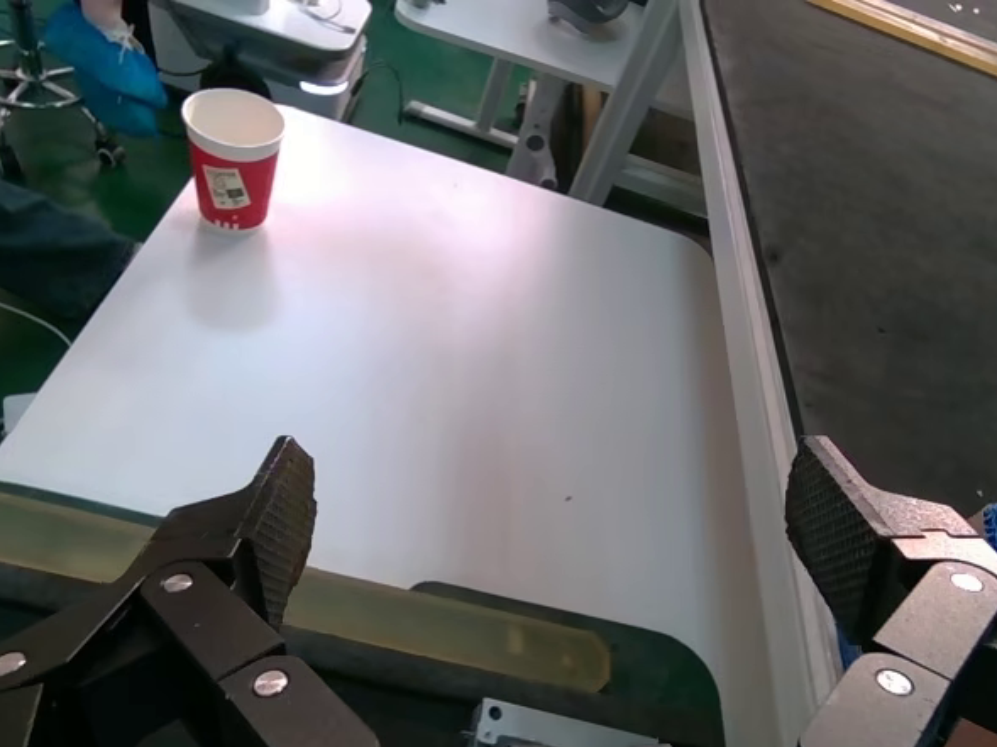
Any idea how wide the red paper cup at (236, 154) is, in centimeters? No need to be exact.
Approximately 7 cm.
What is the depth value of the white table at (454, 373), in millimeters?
Approximately 689 mm.
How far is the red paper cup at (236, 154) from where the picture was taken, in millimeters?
Approximately 641 mm.
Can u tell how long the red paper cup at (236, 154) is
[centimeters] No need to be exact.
Approximately 13 cm.
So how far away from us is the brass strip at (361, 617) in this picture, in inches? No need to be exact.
Approximately 18 in.
